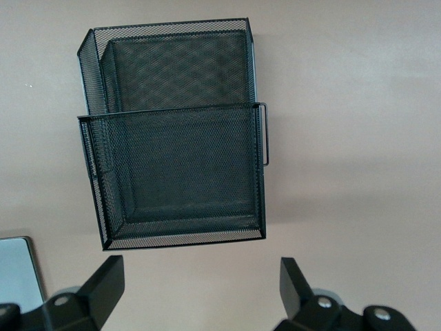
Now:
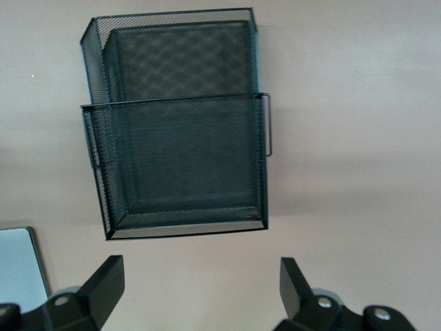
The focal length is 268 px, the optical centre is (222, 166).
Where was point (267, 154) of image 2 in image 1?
[264, 163]
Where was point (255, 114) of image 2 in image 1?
[252, 124]
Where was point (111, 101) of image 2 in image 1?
[108, 110]
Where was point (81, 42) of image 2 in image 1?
[78, 53]
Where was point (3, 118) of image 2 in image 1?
[1, 128]
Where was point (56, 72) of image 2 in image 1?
[54, 82]
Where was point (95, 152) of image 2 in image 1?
[92, 162]
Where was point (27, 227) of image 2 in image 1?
[25, 237]
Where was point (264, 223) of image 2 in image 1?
[261, 232]
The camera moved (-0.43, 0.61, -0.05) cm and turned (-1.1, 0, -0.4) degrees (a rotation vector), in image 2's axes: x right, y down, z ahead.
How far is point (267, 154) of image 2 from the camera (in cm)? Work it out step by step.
In image 1: (264, 163)
Lens distortion: small
Without the rotation = (264, 163) rotated by (1.1, 0, 0.4) degrees = (264, 158)
Parallax in y = 158 − 154 = 4 px, too small to triangulate
Depth by eye ≈ 39.6 cm
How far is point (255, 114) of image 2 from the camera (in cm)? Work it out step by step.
In image 1: (252, 124)
Lens distortion: small
Without the rotation = (252, 124) rotated by (1.1, 0, 0.4) degrees = (252, 119)
Parallax in y = 119 − 114 = 5 px, too small to triangulate
Depth by eye ≈ 38.8 cm
